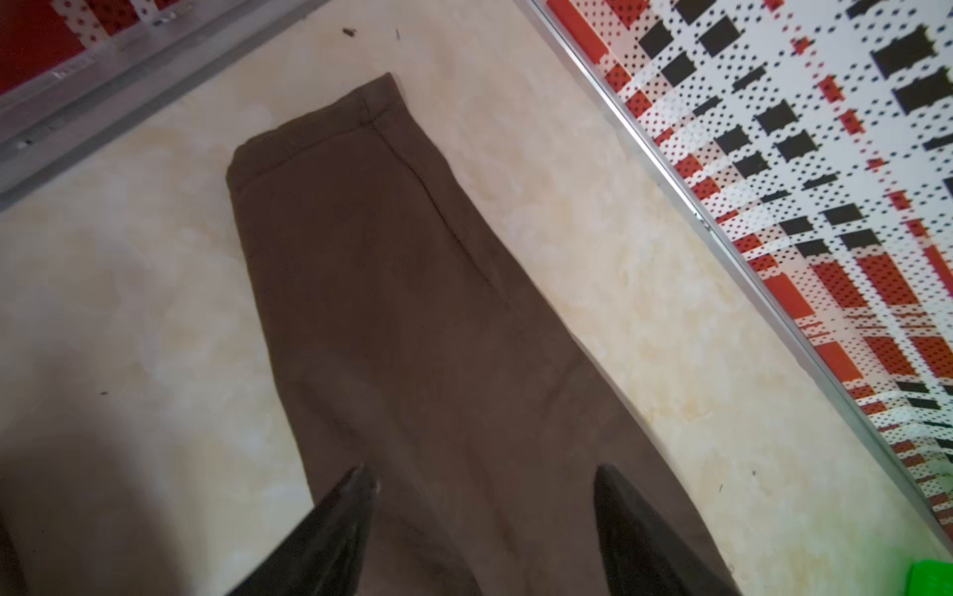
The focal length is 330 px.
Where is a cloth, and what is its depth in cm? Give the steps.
Position in the image: (438, 379)
Opposite edges: (301, 455), (563, 325)
Span in pixels = √((563 − 301)² + (455 − 325)²) = 292 px
Real span ≈ 16.7 cm
Depth = focal length × real span ÷ span in pixels = 330 × 16.7 ÷ 292 = 18.9 cm
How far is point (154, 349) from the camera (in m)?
0.144
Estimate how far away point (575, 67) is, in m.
0.288
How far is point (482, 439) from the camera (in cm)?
19.1
